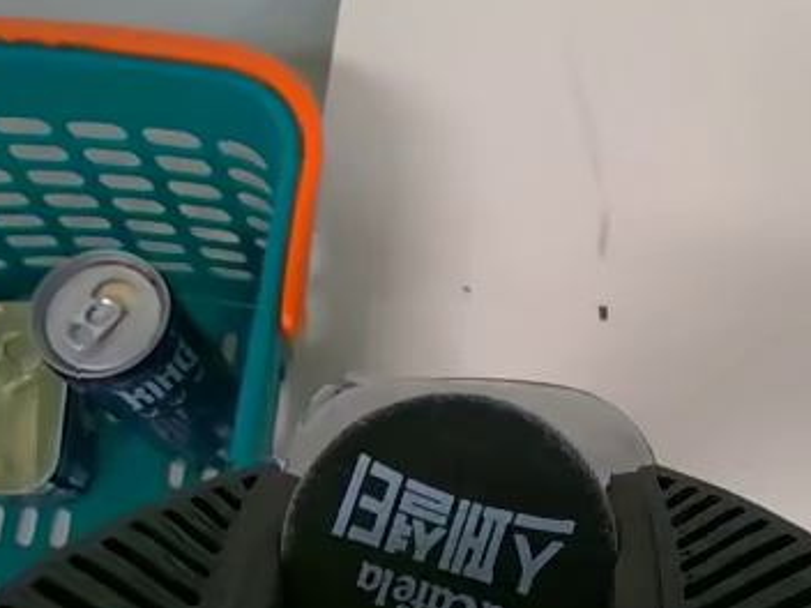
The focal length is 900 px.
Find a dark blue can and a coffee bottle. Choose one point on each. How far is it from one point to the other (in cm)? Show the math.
Dark blue can: pixel (134, 342), depth ≈ 35.3 cm
Coffee bottle: pixel (450, 563), depth ≈ 10.3 cm
Difference in the image plane ≈ 15.1 cm
Depth difference = 35.3 - 10.3 = 25.0 cm
Distance = sqrt(difference in the image plane^2 + depth difference^2) = sqrt(15.1^2 + 25.0^2) = 29.2 cm
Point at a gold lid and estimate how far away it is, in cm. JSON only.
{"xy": [5, 411], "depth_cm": 44.5}
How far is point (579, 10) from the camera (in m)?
0.428
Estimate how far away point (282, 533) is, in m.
0.105
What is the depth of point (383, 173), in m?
0.396
